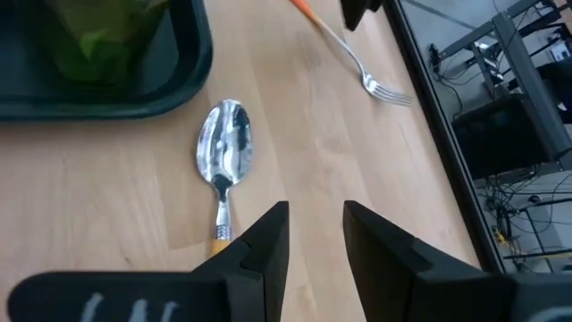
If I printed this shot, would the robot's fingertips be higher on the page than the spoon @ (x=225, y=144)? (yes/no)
No.
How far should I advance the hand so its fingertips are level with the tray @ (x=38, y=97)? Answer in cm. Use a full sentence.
The gripper's remaining advance to be level with the tray @ (x=38, y=97) is 6.5 centimeters.
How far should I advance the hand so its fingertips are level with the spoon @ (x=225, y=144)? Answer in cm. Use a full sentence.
The gripper's remaining advance to be level with the spoon @ (x=225, y=144) is 9.2 centimeters.
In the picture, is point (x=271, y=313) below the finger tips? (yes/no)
Yes.
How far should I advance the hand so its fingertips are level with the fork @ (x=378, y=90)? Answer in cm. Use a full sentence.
The gripper's remaining advance to be level with the fork @ (x=378, y=90) is 25.3 centimeters.
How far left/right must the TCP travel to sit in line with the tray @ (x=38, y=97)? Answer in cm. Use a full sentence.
The left-right offset of the tray @ (x=38, y=97) with respect to the end effector is 14.8 centimeters left.
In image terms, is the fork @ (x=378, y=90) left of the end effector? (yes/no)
No.
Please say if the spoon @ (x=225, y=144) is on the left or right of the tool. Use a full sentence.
Measured against the claw, the spoon @ (x=225, y=144) lies left.
